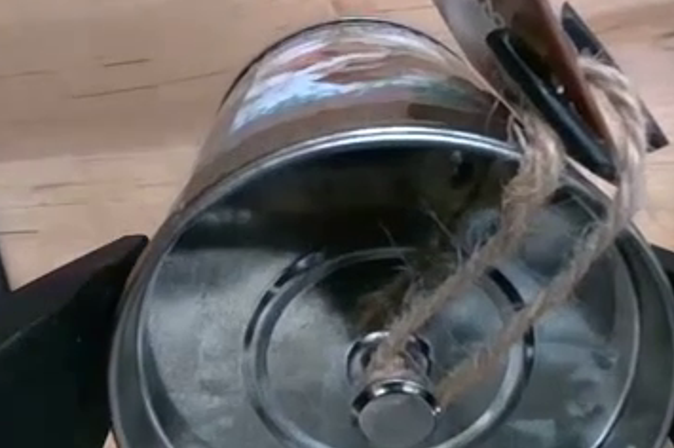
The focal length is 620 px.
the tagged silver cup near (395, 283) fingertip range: 26 millimeters
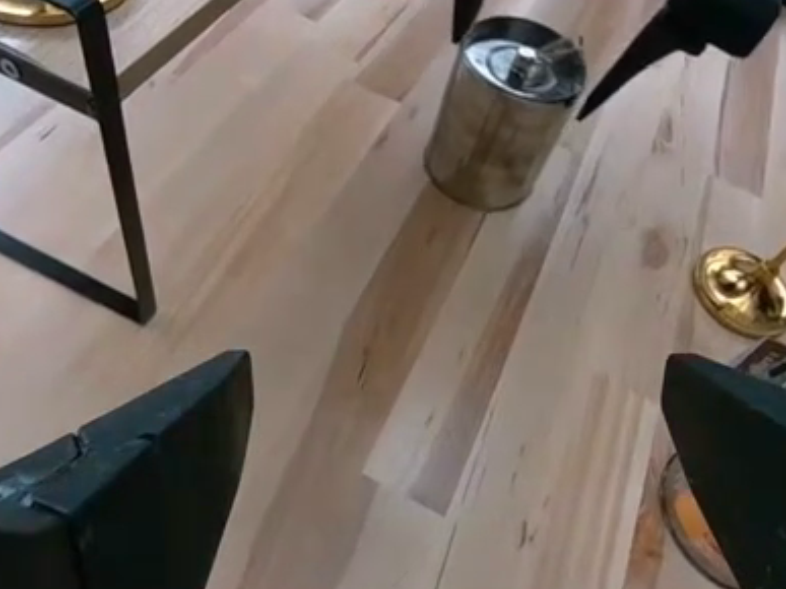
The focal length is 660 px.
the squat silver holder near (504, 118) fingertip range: 286 millimeters
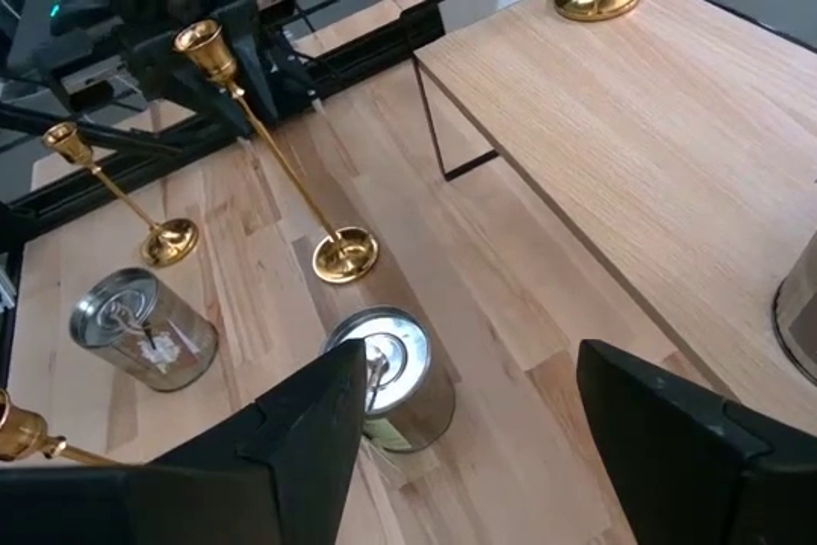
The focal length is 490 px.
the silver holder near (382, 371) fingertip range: 211 millimeters
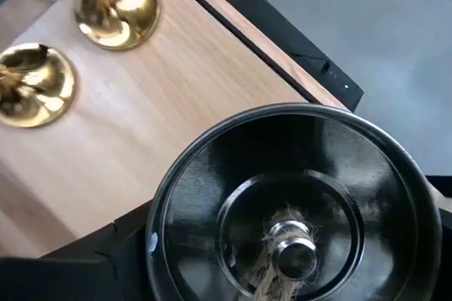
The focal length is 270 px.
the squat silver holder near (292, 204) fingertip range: 36 millimeters
